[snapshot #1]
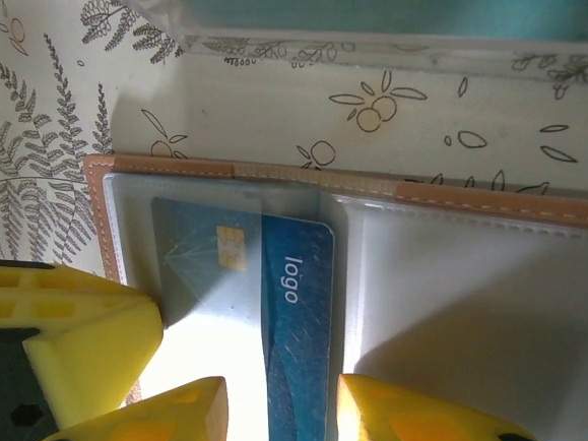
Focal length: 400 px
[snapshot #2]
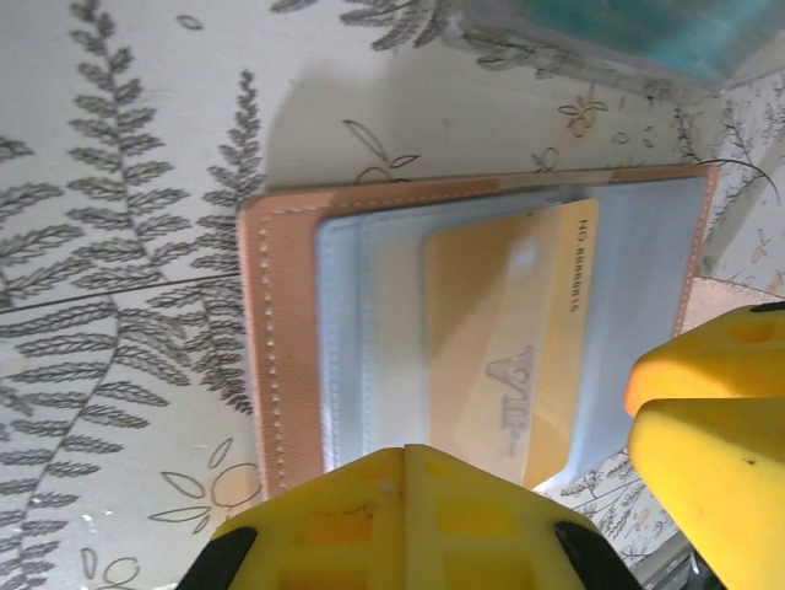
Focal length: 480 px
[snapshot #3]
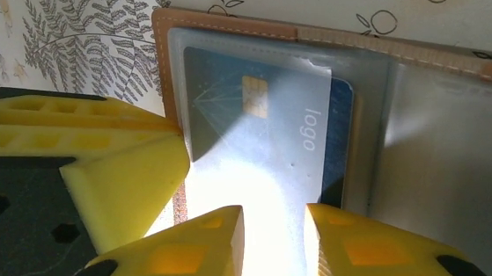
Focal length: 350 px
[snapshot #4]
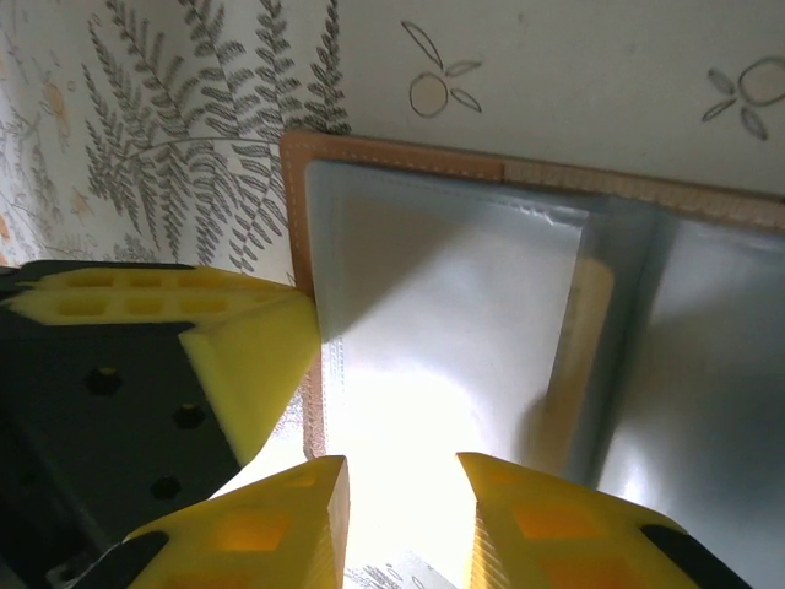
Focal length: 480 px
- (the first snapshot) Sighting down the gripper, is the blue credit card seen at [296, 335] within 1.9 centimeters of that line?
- yes
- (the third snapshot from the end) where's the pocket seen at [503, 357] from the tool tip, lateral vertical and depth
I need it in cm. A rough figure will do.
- 3 centimeters right, 0 centimeters up and 3 centimeters forward
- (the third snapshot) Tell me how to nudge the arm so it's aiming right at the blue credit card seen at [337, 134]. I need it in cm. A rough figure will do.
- 1 centimeter right and 3 centimeters up
